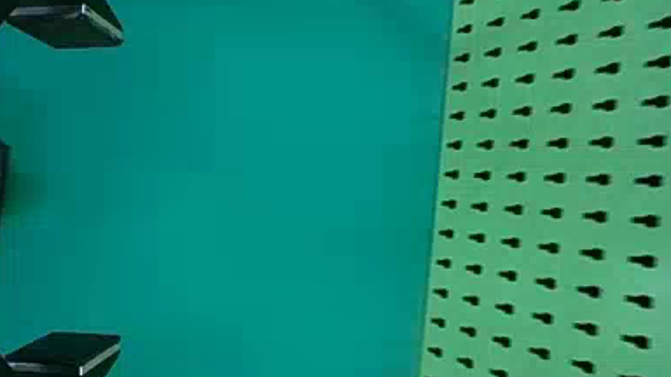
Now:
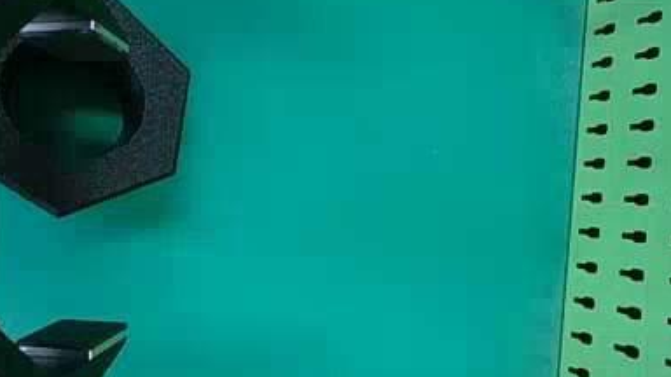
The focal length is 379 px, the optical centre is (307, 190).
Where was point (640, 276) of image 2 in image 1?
[479, 270]
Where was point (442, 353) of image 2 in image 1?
[319, 347]
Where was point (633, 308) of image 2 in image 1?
[474, 296]
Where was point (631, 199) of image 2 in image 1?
[476, 206]
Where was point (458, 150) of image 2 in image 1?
[334, 165]
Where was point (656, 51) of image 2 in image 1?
[496, 81]
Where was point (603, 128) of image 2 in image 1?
[458, 144]
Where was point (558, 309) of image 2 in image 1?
[422, 299]
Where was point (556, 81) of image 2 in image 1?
[423, 100]
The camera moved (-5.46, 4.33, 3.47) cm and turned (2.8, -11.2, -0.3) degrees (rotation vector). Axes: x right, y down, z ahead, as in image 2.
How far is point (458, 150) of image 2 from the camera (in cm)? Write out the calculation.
Match in image 1: (334, 165)
Lens distortion: small
Corrected for the turn = (334, 165) rotated by (-2.8, 11.2, 0.3) degrees = (410, 183)
Disparity in x = 410 - 458 = -48 px
Pixels from centre = 410 - 307 = 103 px
Depth = (focal length * move right - pixels from centre * move ahead) / disparity = (379 * (-5.46) - 103 * 3.47) / (-48) = (-2069.34 - 357.41) / (-48) = -2426.75 / (-48) = 50.6 cm
